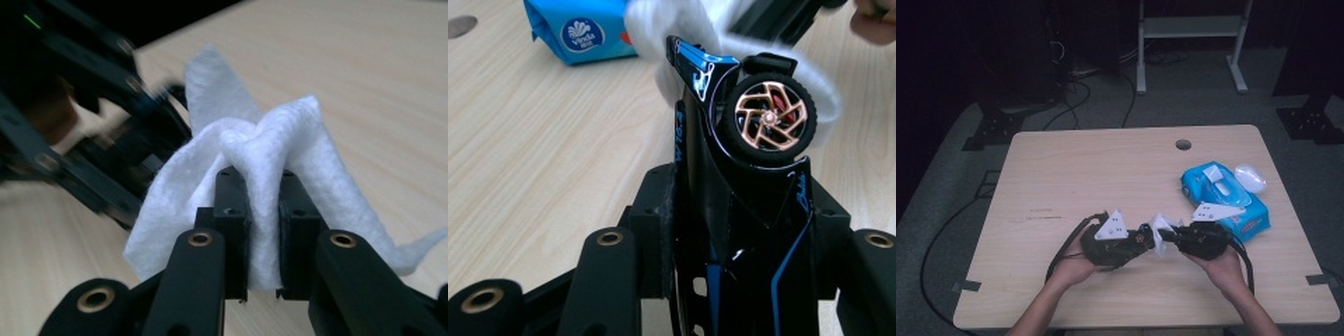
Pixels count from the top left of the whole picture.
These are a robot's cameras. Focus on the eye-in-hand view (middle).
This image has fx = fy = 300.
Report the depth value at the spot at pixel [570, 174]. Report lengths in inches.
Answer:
8.7 in
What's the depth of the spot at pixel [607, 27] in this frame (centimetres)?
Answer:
25.3 cm
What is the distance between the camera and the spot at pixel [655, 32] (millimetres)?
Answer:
94 mm
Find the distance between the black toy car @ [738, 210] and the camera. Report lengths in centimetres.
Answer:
7.1 cm
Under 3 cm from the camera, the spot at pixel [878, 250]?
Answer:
Nope
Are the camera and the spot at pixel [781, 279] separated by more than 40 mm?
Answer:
Yep
